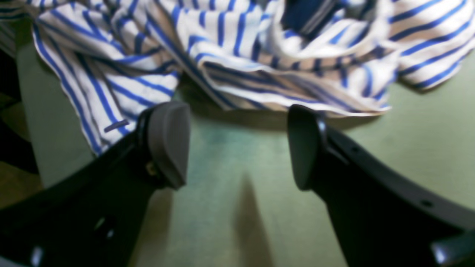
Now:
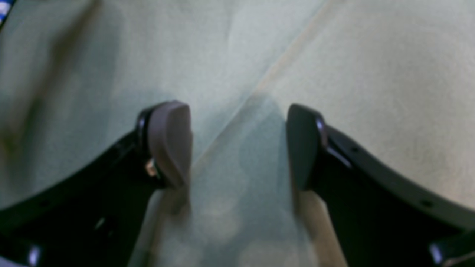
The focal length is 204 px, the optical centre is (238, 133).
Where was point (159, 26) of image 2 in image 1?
hidden
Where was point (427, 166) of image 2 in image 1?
out of view
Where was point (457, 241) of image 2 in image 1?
on the gripper
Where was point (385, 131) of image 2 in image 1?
out of view
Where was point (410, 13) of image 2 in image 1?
out of view
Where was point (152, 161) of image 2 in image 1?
on the gripper
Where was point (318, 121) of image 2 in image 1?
on the gripper
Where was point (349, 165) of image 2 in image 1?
on the gripper
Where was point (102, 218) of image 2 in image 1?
on the gripper
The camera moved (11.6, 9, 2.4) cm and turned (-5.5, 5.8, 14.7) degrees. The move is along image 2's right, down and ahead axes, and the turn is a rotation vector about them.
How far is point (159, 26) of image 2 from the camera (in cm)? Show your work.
Match in image 1: hidden, so can't triangulate
Depth by eye ≈ 14.7 cm
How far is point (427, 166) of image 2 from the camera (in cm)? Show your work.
Match in image 1: out of view, so can't triangulate
Depth by eye ≈ 11.3 cm
